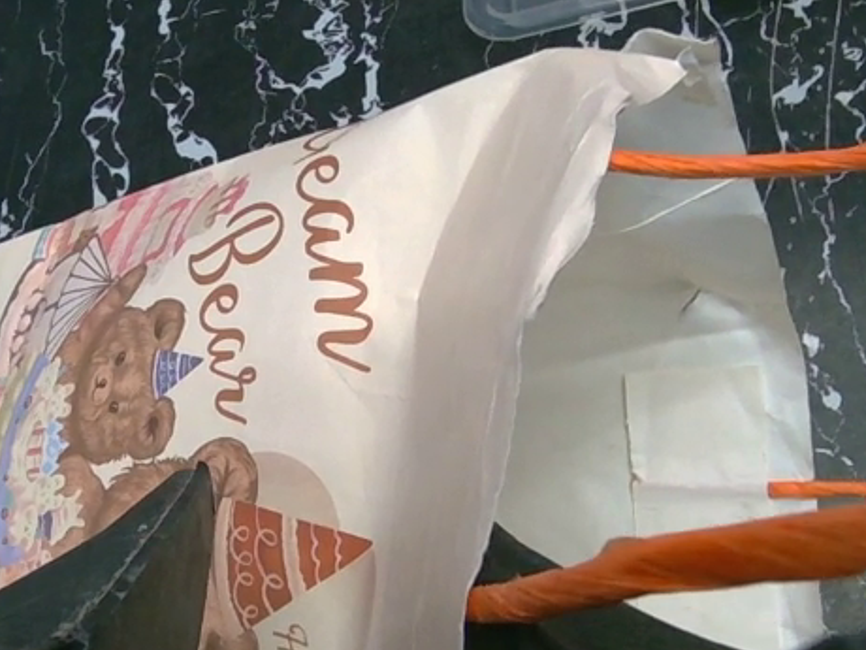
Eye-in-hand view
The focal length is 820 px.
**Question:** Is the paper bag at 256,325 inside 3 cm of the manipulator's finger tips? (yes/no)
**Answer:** no

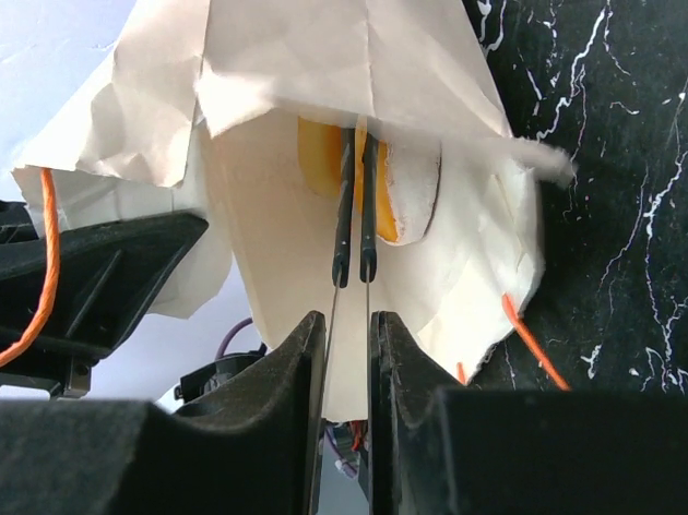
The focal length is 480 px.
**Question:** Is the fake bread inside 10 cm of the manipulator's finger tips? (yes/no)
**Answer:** no

